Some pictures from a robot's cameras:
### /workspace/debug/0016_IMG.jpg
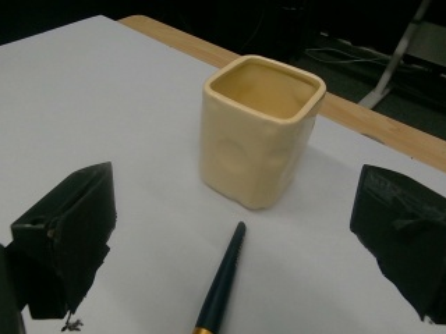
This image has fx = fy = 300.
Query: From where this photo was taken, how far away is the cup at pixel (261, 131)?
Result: About 22.0 cm
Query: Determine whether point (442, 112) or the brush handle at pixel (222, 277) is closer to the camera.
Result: The brush handle at pixel (222, 277)
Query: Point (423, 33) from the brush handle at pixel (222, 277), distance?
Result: About 161.0 cm
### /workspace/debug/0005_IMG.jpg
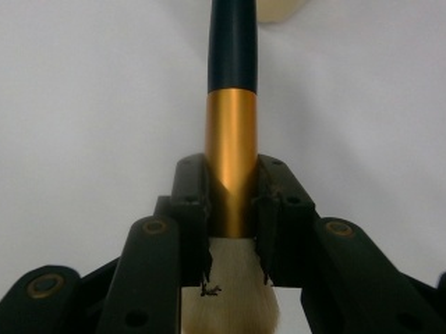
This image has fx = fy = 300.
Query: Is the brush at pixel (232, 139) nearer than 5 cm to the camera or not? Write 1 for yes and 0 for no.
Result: 0
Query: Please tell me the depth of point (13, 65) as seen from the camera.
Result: About 21.1 cm
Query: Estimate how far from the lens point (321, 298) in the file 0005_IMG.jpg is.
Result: About 6.8 cm
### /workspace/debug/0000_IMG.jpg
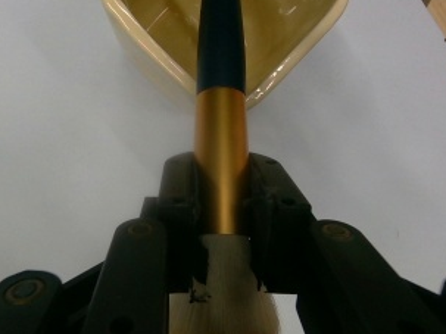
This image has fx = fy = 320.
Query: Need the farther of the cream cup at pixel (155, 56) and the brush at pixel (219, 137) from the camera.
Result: The cream cup
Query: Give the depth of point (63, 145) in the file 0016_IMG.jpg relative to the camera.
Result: About 33.1 cm
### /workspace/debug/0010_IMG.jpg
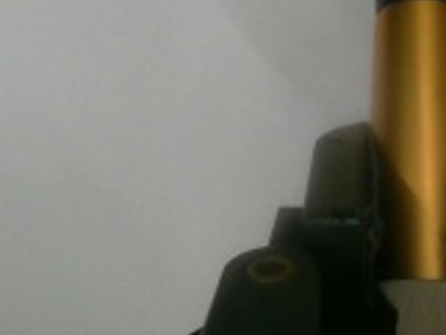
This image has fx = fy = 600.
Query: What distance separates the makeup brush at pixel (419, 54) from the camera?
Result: About 9.4 cm
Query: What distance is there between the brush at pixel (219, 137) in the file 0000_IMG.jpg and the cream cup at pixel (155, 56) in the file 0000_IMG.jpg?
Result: About 4.9 cm
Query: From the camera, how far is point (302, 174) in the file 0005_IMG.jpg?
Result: About 23.5 cm
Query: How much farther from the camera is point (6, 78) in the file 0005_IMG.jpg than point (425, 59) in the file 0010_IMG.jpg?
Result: 11.7 cm
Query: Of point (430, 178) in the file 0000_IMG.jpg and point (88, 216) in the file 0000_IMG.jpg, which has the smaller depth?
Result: Point (88, 216) in the file 0000_IMG.jpg
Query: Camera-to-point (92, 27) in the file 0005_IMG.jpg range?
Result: About 22.0 cm
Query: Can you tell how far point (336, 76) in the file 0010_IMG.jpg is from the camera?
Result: About 27.9 cm
